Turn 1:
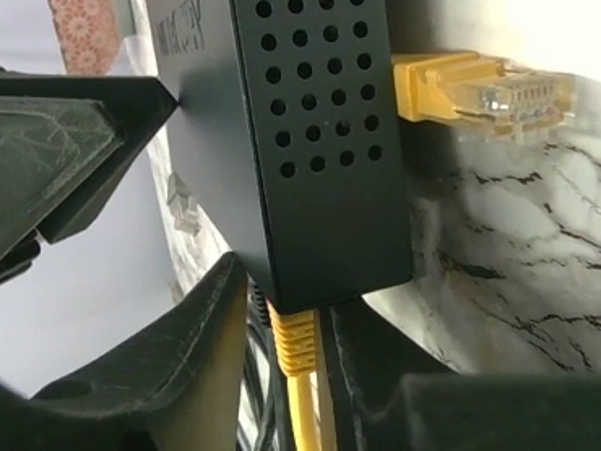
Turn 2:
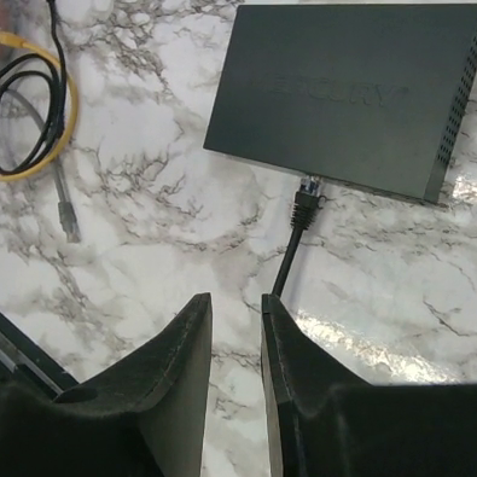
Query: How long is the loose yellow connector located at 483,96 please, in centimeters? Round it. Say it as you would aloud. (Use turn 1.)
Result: three centimetres
